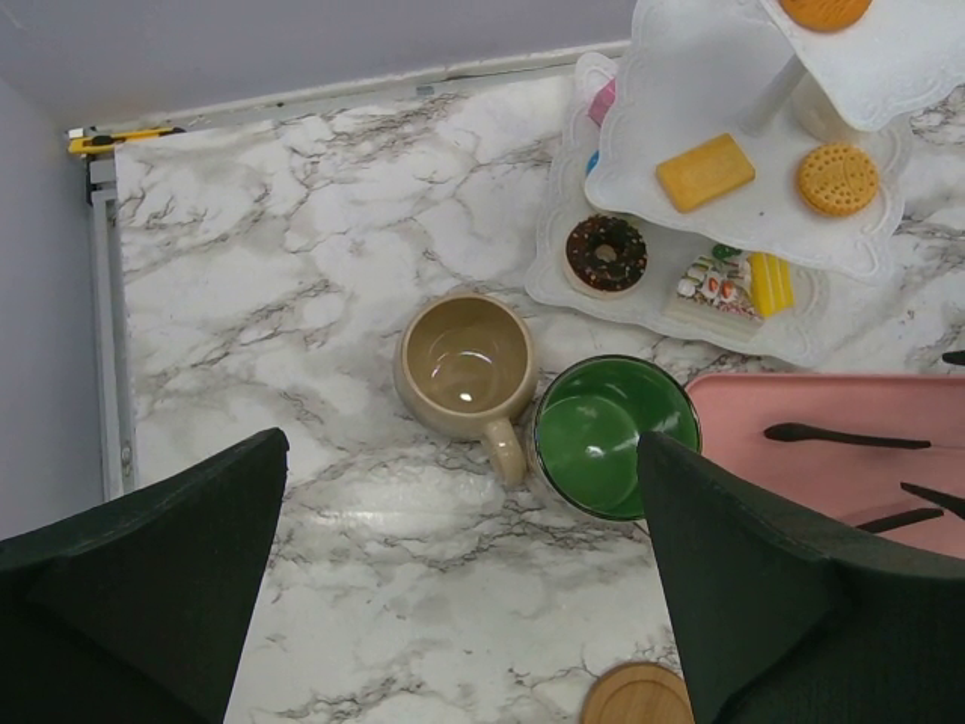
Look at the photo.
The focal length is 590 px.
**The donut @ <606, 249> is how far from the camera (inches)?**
18.9 inches

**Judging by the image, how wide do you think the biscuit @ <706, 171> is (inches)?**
1.4 inches

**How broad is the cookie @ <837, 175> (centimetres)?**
5.2 centimetres

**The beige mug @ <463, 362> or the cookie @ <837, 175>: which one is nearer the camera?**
the cookie

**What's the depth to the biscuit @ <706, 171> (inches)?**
14.6 inches

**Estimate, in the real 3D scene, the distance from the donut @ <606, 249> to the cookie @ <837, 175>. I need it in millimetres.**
168 millimetres

